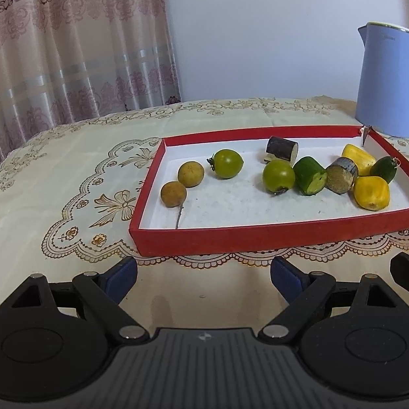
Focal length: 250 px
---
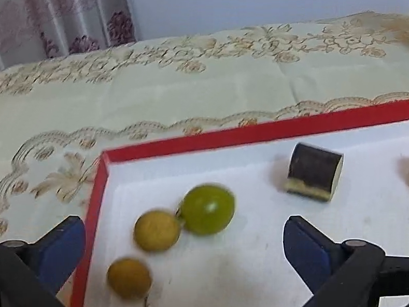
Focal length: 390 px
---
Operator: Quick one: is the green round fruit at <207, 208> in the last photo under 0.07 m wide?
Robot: Yes.
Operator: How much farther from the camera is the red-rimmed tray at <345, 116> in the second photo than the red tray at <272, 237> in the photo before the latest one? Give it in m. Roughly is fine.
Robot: 0.11
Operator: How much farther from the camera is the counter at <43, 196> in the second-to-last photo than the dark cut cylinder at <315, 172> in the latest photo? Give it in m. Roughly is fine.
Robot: 0.07
